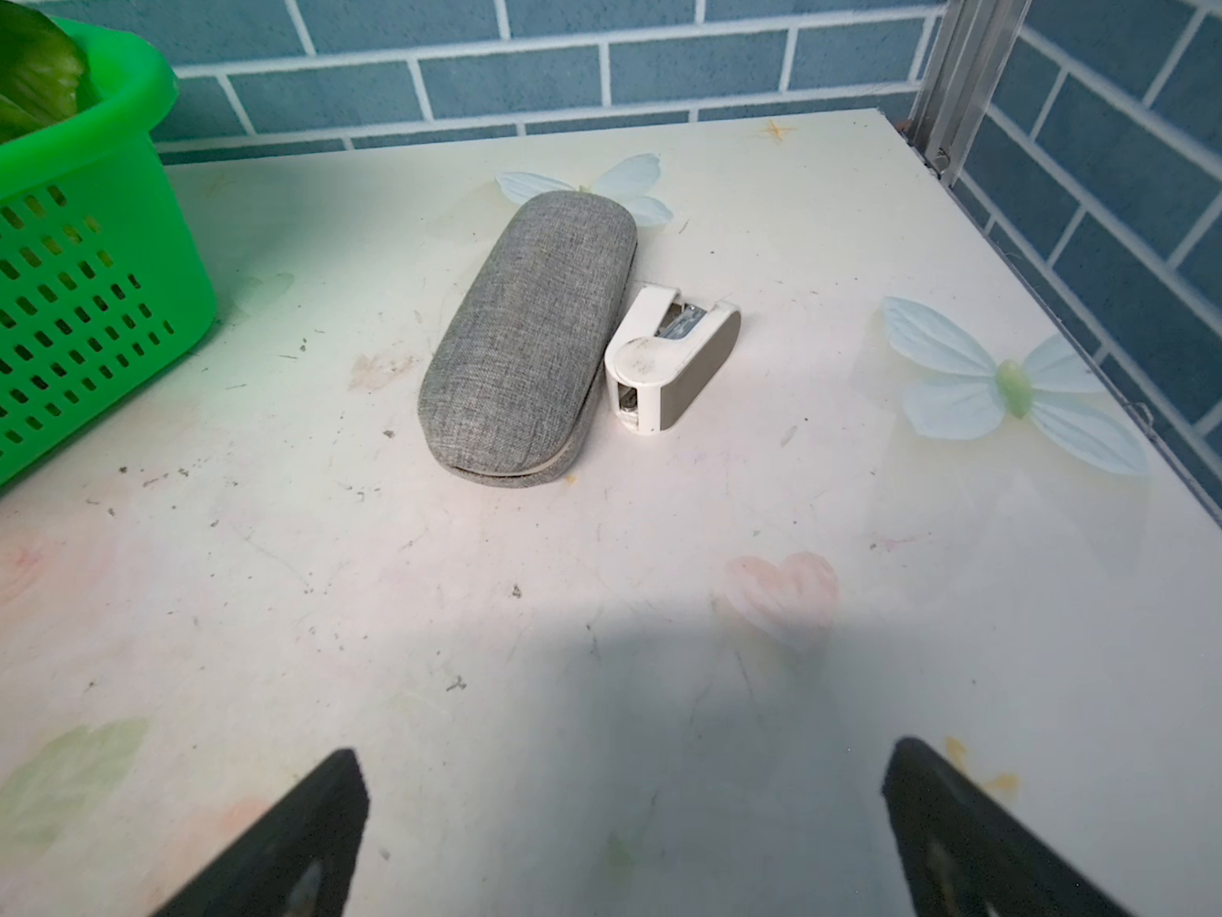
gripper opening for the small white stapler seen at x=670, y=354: 4 centimetres.
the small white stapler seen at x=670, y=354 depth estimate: 20 centimetres.
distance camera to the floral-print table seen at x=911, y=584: 18 centimetres.
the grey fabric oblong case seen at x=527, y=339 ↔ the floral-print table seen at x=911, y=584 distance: 15 centimetres.
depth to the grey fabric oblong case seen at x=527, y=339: 20 centimetres.
